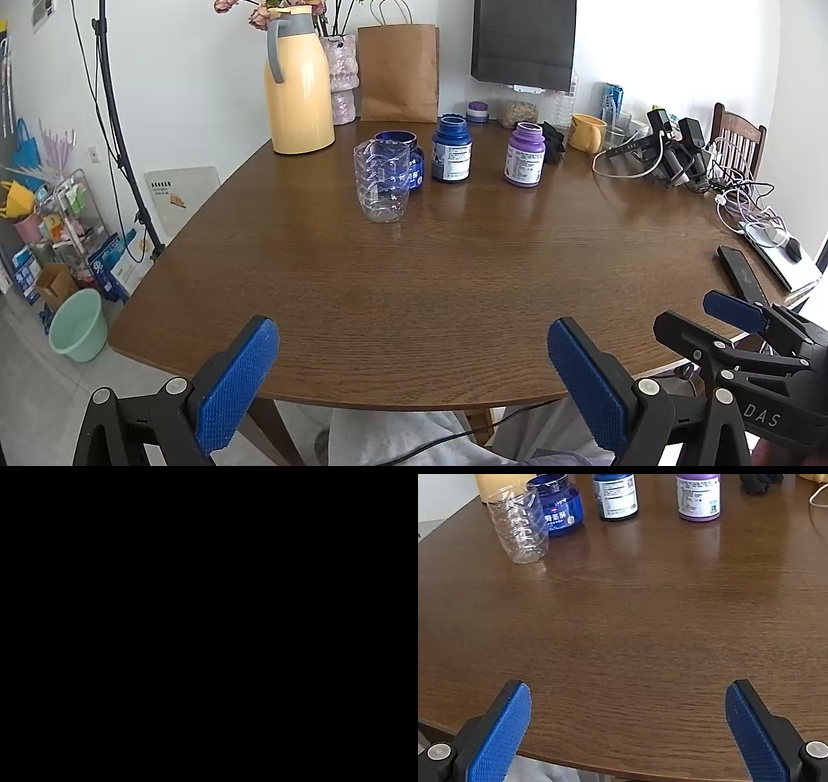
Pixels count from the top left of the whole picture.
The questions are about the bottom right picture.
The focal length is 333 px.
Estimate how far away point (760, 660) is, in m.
0.257
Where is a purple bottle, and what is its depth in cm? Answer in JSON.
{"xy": [699, 483], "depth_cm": 42.4}
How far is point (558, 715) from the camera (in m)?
0.240
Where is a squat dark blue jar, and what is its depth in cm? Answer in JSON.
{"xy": [556, 504], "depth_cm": 45.4}
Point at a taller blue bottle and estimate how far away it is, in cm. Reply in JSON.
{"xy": [615, 486], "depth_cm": 46.0}
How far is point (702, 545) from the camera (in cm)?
41.3
